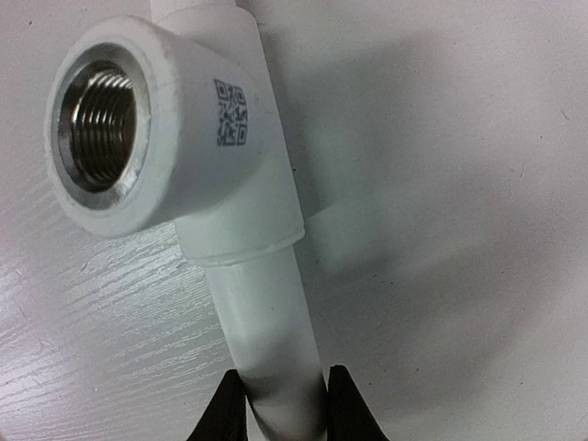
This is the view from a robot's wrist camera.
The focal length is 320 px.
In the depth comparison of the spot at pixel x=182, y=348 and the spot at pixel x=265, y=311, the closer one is the spot at pixel x=265, y=311.
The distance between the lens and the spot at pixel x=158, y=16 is 7.0 cm.
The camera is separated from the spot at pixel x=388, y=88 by 9.9 cm.
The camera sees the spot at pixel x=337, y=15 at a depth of 9.5 cm.
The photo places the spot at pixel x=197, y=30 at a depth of 6.4 cm.
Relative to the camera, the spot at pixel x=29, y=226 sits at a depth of 9.8 cm.
